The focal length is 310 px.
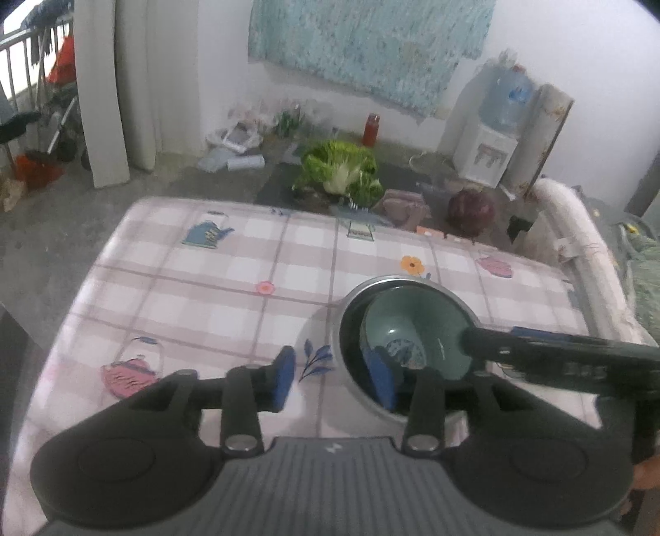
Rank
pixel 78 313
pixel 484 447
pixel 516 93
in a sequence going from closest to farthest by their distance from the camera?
pixel 484 447 → pixel 78 313 → pixel 516 93

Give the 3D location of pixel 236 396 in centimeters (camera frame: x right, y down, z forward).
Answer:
(-2.7, 3.2, 7.9)

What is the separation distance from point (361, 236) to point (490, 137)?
1.525 metres

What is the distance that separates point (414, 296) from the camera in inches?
12.04

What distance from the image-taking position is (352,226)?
0.453 metres

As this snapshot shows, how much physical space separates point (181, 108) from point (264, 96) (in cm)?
62.5

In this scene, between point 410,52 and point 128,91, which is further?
point 410,52

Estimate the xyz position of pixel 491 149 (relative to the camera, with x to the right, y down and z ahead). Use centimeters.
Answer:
(92.5, -76.2, 150.3)

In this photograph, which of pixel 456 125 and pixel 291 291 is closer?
pixel 291 291

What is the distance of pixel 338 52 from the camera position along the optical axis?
1.439 metres

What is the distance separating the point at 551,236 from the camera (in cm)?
61.3

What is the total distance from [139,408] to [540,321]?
1.609 feet

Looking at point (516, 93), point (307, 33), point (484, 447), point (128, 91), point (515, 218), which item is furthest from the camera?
point (307, 33)

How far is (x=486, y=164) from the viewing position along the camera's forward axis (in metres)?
1.588

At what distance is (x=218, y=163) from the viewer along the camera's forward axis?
4.554 ft

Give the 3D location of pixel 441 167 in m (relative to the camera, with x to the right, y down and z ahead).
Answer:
(0.669, -0.696, 1.715)

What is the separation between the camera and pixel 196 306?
321mm

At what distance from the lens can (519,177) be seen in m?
1.658

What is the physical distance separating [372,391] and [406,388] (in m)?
0.170

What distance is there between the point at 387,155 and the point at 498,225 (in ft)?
3.995

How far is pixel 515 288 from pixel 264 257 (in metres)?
0.380

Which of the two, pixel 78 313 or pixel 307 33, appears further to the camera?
pixel 307 33

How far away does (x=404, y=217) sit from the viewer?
579mm
